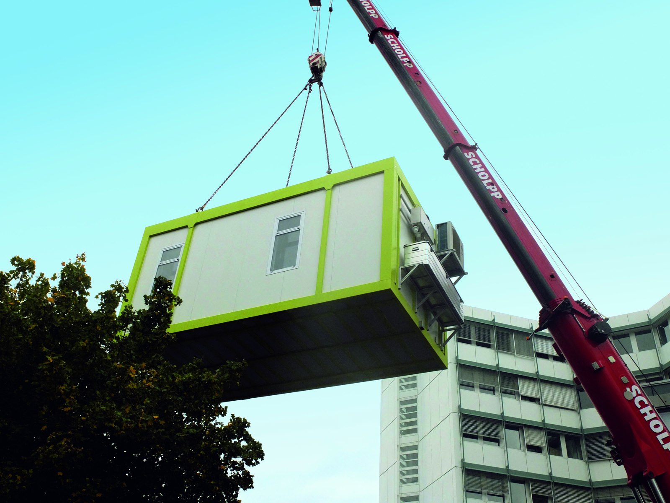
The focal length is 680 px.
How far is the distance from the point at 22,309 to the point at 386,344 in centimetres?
820

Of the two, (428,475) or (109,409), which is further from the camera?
(428,475)

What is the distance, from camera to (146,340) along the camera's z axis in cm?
1372

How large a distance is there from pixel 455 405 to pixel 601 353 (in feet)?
82.9

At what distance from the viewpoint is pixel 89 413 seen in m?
11.7

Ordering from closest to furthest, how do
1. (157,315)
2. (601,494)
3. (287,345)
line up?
(157,315) → (287,345) → (601,494)

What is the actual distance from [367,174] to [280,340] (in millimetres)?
4663

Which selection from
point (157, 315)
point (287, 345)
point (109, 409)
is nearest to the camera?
point (109, 409)

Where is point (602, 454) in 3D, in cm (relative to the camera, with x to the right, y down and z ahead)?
(1587, 1204, 4044)

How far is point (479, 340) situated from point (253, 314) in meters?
29.3

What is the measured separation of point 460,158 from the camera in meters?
19.4

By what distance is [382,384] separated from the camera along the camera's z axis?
51156 mm

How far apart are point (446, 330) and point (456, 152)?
5.14 m

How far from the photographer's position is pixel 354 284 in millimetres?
15383

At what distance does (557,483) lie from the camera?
129 feet

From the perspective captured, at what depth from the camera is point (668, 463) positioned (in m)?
14.2

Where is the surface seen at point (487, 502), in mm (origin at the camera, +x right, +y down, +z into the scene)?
(8450, 13898, 37719)

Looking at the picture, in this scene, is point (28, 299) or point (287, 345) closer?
point (28, 299)

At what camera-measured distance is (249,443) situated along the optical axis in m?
13.3

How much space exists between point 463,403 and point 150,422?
30.9 meters

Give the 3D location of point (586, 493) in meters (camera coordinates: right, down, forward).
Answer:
(14.54, 13.96, 39.41)

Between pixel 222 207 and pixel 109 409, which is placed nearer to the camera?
pixel 109 409

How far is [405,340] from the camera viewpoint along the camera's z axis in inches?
650
